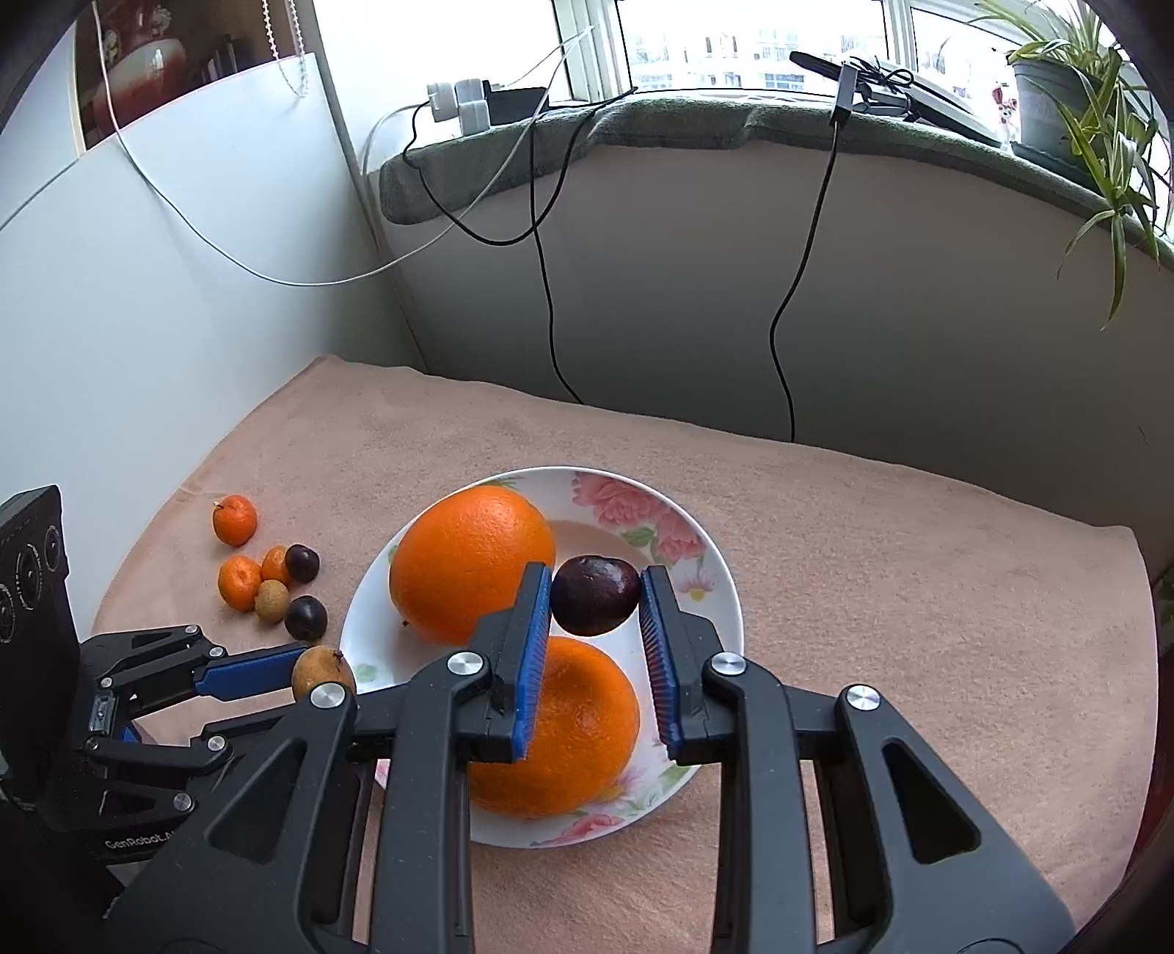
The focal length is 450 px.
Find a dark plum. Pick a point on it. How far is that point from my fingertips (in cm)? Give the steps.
Where the fingertips would meet: at (593, 589), depth ≈ 12.9 cm
Dark plum: at (594, 594), depth ≈ 11.0 cm
Ahead = object depth − fingertip depth = 11.0 − 12.9 = -1.9 cm
Right of the fingertips ≈ 0.0 cm
Down from the fingertips ≈ -0.4 cm
Distance = √(ahead² + right² + down²) = √((-1.9)² + 0.0² + (-0.4)²) = 1.9 cm
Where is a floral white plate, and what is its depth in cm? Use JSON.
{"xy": [706, 556], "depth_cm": 18.1}
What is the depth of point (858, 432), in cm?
35.9
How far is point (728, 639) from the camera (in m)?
0.154
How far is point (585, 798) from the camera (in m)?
0.108
